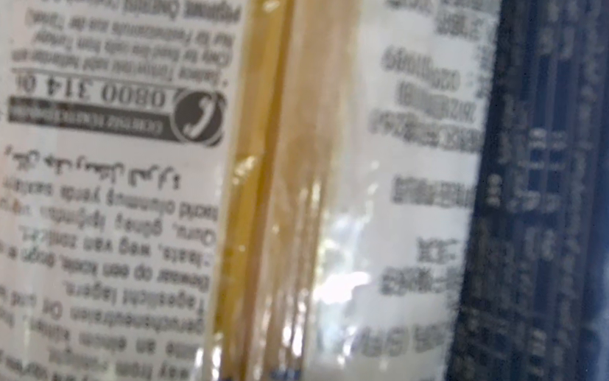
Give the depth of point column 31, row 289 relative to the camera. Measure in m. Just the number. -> 0.061
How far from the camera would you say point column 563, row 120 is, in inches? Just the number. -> 3.4
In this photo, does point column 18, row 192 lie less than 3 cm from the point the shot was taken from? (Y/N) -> N.
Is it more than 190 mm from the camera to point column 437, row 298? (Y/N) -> N.
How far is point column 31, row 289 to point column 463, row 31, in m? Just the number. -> 0.070
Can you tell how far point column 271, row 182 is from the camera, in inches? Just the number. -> 2.6
